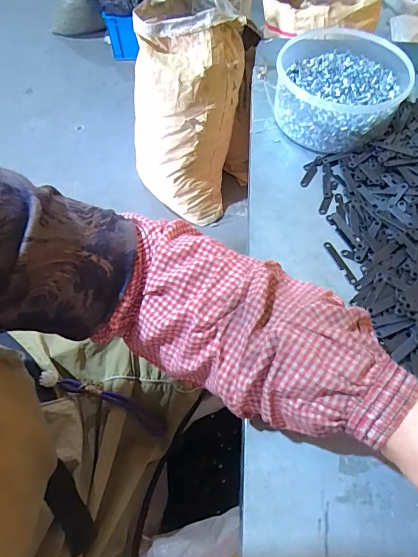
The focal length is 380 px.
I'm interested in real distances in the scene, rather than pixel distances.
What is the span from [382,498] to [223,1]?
55.28 inches

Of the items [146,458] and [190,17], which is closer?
[146,458]

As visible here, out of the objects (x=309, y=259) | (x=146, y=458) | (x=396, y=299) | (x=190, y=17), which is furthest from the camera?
(x=190, y=17)

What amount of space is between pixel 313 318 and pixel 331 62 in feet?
1.22

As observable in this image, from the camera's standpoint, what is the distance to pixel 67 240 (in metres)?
0.26

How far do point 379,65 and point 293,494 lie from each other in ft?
1.58

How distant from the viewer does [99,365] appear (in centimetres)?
49.2

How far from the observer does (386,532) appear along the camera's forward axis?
26.7cm

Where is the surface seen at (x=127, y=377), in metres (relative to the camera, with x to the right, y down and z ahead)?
(-0.103, 0.124, 0.482)

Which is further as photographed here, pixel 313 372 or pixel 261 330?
pixel 261 330

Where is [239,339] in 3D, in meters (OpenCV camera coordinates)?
(0.021, 0.044, 0.273)

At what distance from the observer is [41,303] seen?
0.26 metres

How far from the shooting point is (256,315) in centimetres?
26.6

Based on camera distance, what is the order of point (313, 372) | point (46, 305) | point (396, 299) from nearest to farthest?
point (313, 372), point (46, 305), point (396, 299)

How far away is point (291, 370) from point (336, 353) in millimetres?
31

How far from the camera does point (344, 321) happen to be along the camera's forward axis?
257 millimetres

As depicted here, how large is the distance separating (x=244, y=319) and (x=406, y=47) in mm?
518

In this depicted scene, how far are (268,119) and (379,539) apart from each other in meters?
0.45

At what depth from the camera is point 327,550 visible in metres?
0.26

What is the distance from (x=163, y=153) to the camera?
50.16 inches

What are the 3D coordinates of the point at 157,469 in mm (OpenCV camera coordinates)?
(-70, 261, 523)

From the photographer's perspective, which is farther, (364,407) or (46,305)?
(46,305)

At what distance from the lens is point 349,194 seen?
0.42 meters
